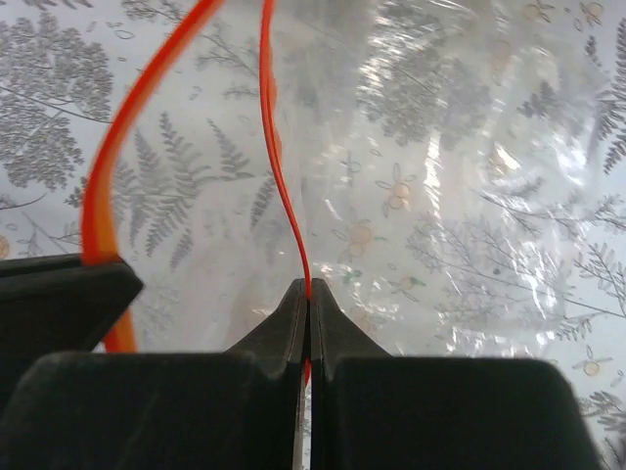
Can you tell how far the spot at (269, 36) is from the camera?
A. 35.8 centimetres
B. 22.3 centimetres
B. 22.3 centimetres
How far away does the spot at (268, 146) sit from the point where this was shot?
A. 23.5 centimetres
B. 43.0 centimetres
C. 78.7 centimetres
A. 23.5 centimetres
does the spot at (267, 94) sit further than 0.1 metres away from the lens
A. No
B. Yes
B. Yes
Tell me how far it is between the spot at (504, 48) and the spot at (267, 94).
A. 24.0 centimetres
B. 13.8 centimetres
B. 13.8 centimetres
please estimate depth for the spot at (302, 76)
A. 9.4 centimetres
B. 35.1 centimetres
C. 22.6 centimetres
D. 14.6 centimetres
C. 22.6 centimetres
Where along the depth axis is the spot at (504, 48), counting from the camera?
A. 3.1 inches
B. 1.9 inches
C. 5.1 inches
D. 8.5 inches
D. 8.5 inches
